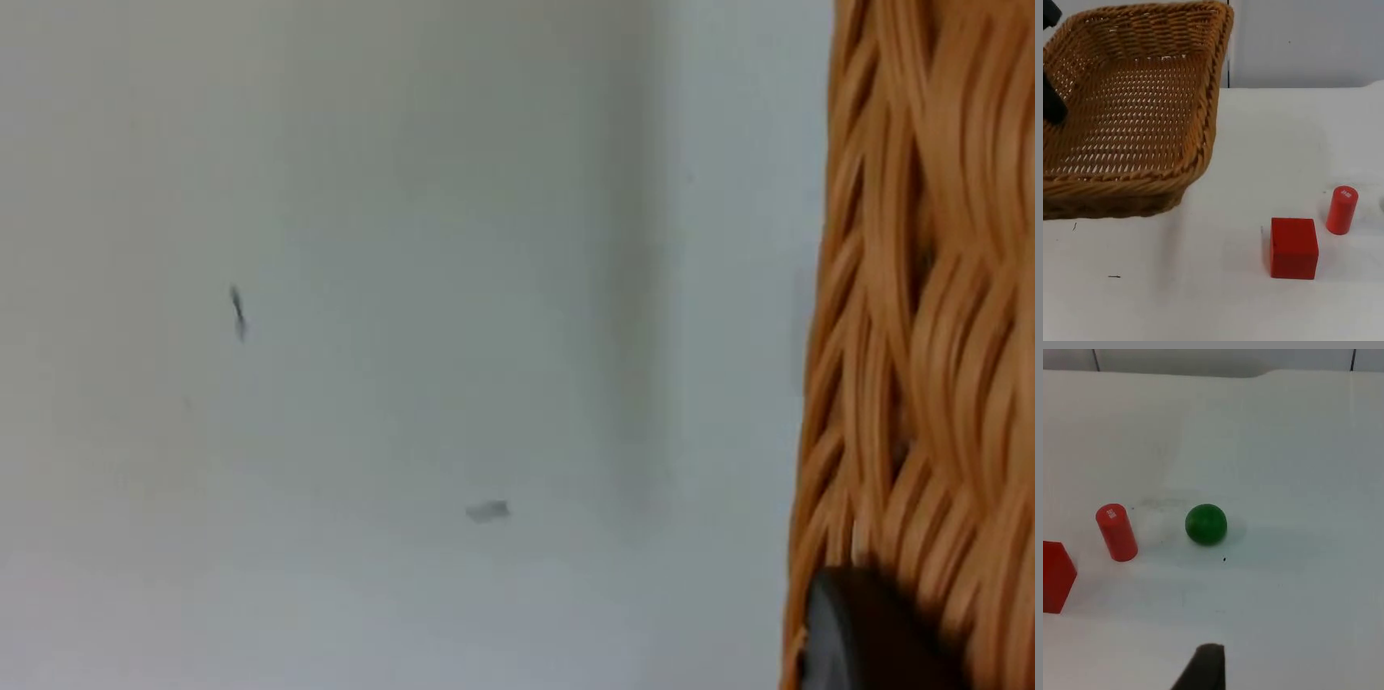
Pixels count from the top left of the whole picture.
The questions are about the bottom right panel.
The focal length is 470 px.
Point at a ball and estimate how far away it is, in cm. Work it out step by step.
Position in the image: (1206, 525)
Edge pixels: (1185, 525), (1227, 525)
Size in pixels = 1227 - 1185 = 42 px
Real size ≈ 4.4 cm
Distance = focal length × real size / size in pixels = 470 × 4.4 / 42 = 49.2 cm
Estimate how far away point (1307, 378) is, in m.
0.722
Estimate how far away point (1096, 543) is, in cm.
51.3
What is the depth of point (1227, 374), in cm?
75.6
